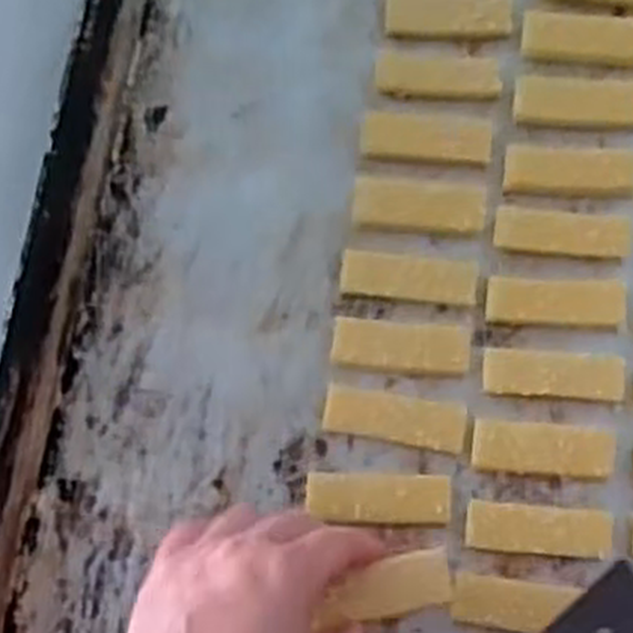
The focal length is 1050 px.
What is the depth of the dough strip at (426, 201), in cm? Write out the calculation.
Edges: (353, 200), (485, 213)
Actual size: about 7.3 cm
Size in pixels = sqrt((485 - 353)^2 + (213 - 200)^2) = 133 px
Distance = focal length * actual size / size in pixels = 1050 * 7.3 / 133 = 57.6 cm
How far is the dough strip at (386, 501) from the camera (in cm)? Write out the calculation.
Edges: (305, 498), (450, 500)
Actual size: about 7.3 cm
Size in pixels = sqrt((450 - 305)^2 + (500 - 498)^2) = 145 px
Distance = focal length * actual size / size in pixels = 1050 * 7.3 / 145 = 52.9 cm
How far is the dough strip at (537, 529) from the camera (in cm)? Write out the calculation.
Edges: (466, 524), (611, 536)
Actual size: about 7.2 cm
Size in pixels = sqrt((611 - 466)^2 + (536 - 524)^2) = 145 px
Distance = focal length * actual size / size in pixels = 1050 * 7.2 / 145 = 52.1 cm
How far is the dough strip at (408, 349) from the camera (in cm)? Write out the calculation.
Edges: (332, 341), (470, 352)
Actual size: about 7.2 cm
Size in pixels = sqrt((470 - 332)^2 + (352 - 341)^2) = 138 px
Distance = focal length * actual size / size in pixels = 1050 * 7.2 / 138 = 54.8 cm
